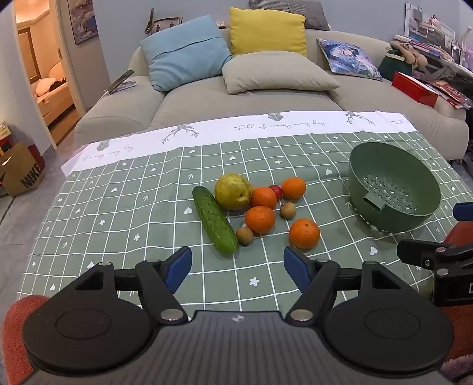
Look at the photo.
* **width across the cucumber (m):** 0.04
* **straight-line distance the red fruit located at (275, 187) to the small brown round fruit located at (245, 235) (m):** 0.11
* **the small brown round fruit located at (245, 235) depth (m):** 0.32
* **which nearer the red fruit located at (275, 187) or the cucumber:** cucumber
